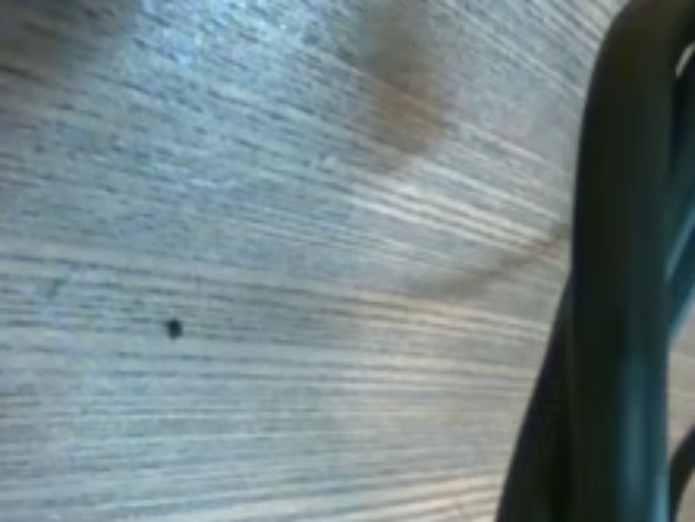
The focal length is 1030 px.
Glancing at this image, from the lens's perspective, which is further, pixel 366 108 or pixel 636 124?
pixel 366 108

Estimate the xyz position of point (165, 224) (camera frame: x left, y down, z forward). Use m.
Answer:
(0.022, -0.005, 0.137)

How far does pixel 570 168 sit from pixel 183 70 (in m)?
0.098

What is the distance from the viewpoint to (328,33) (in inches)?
5.34

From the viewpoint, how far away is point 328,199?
156mm

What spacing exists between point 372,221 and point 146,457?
5.0cm

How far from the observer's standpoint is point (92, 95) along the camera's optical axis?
0.391ft

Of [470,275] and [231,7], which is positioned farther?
[470,275]

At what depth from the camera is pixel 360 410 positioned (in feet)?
0.654

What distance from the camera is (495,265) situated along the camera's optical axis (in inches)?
7.96

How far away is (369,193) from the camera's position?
0.162 m

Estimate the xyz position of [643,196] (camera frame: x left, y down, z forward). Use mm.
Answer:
(-21, -5, 72)

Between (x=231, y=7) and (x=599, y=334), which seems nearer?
(x=599, y=334)

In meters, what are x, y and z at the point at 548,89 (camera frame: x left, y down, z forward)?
(-0.036, -0.030, 0.178)

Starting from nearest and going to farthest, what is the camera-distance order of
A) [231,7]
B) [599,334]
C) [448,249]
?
1. [599,334]
2. [231,7]
3. [448,249]

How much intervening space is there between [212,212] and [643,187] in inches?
3.13

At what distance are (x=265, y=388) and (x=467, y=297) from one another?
47 millimetres

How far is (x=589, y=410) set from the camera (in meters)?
0.070

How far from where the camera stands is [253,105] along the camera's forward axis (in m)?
0.135

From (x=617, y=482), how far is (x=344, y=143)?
3.55 inches

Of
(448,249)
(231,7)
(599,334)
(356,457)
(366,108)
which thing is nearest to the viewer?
(599,334)

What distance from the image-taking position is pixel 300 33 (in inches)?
5.24

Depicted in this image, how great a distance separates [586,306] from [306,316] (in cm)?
10.1
